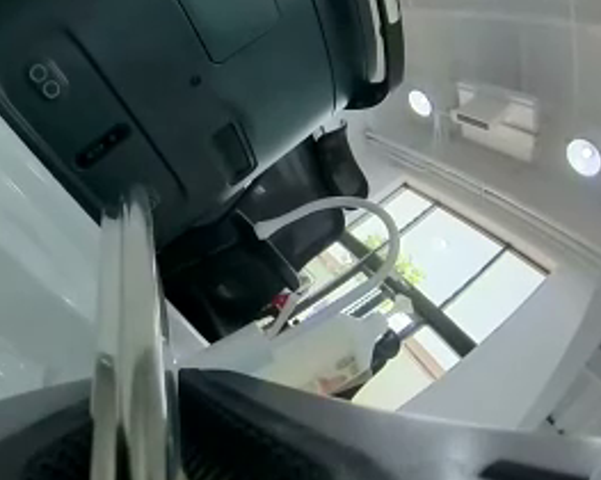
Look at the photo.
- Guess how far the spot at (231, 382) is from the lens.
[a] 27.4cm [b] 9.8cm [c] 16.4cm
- b
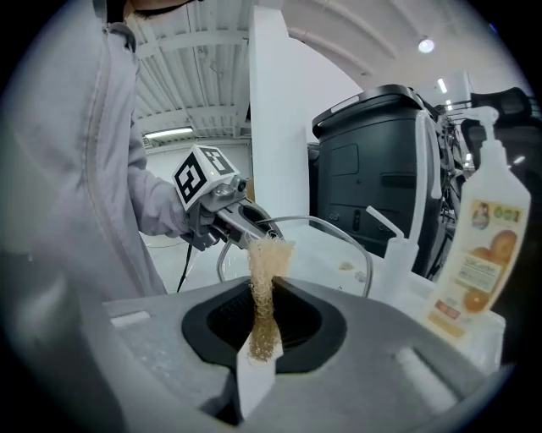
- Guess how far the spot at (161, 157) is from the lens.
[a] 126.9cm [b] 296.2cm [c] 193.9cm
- b
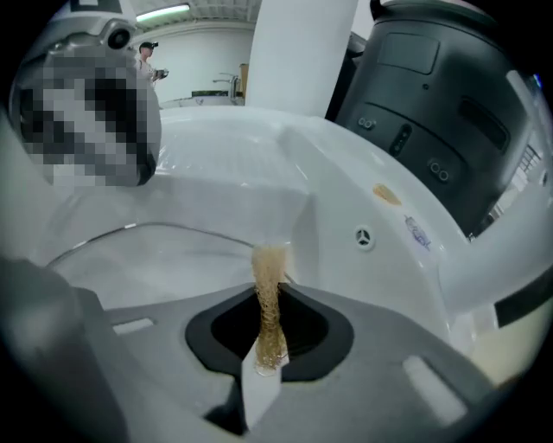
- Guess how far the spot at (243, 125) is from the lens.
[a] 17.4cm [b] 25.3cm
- b
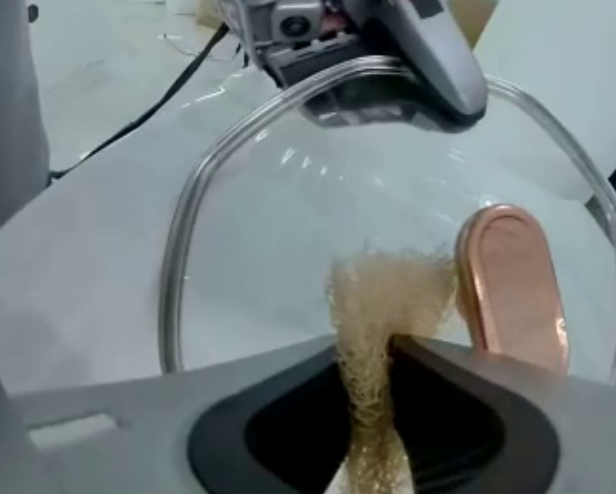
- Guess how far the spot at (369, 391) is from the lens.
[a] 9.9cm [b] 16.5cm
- a
